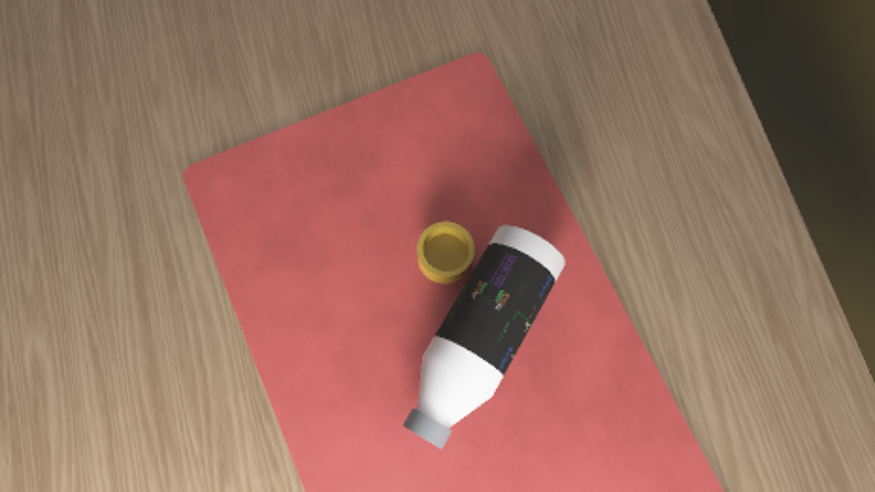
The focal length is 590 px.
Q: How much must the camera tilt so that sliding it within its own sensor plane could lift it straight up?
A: 73 deg.
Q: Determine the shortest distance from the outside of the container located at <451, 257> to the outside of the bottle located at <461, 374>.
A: 0.5 centimetres.
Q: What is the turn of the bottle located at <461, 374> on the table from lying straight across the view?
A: 60 deg.
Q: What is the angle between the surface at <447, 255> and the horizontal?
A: 0 deg.
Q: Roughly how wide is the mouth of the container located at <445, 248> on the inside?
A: 3.3 centimetres.
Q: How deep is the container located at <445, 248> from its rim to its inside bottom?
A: 1.6 centimetres.
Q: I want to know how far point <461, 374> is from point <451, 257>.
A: 10.1 centimetres.
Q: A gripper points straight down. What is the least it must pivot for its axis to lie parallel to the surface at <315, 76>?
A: 90 deg.
